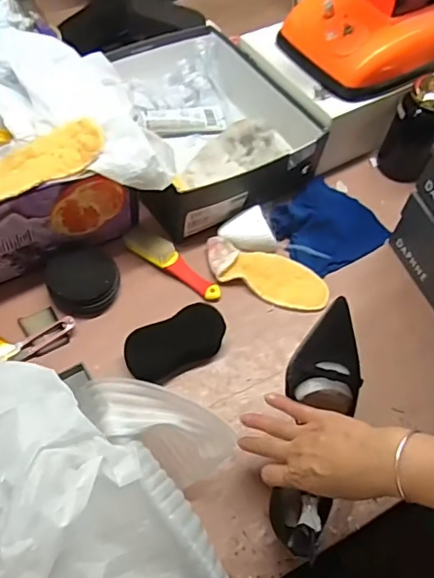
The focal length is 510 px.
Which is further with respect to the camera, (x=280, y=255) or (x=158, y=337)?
(x=280, y=255)

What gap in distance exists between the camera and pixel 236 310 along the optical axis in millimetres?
695

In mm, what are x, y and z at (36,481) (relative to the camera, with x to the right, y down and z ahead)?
(-114, 121, 305)

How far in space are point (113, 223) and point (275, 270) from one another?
0.236 meters

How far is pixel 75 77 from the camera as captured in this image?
25.81 inches

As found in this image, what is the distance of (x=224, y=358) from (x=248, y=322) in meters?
0.066

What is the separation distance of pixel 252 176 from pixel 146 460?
0.461m

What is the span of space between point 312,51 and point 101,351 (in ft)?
1.747

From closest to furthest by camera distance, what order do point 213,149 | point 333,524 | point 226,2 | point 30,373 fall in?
point 30,373 < point 333,524 < point 213,149 < point 226,2

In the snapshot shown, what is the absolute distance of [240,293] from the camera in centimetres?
70.8

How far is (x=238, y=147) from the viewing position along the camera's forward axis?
80.9 cm

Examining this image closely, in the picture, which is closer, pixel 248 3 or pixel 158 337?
pixel 158 337

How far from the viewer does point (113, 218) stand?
2.358ft

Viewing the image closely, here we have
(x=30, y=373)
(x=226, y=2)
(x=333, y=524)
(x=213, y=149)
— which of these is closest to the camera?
(x=30, y=373)

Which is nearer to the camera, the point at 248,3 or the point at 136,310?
the point at 136,310

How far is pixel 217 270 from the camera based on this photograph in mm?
713

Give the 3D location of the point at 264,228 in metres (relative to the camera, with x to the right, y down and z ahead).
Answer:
(0.066, -0.082, 0.746)

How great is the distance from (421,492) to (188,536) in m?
0.198

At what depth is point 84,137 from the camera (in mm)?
626

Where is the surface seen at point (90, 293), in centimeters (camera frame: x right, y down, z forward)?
(-16.2, 0.7, 65.2)

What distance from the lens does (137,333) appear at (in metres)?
0.634

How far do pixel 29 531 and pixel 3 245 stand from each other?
1.388ft

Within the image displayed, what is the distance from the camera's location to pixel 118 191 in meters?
0.675
